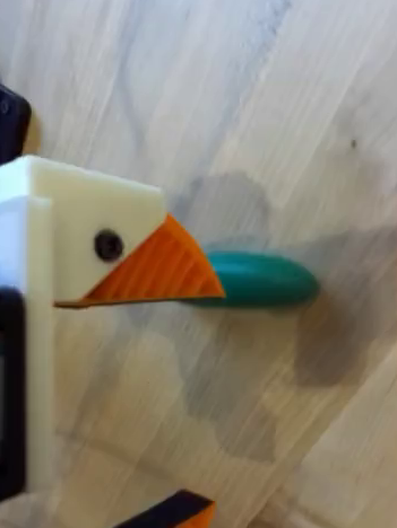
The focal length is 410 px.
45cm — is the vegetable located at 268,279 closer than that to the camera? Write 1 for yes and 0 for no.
1
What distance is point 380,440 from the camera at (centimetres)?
Roughly 24.1cm
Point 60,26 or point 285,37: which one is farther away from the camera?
Point 60,26
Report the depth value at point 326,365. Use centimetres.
Roughly 24.6cm
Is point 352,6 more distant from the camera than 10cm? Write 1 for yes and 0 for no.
1
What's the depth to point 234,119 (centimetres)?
Roughly 24.4cm
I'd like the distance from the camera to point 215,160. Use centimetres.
Roughly 25.2cm
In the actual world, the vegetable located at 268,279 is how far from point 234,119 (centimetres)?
Roughly 9.5cm
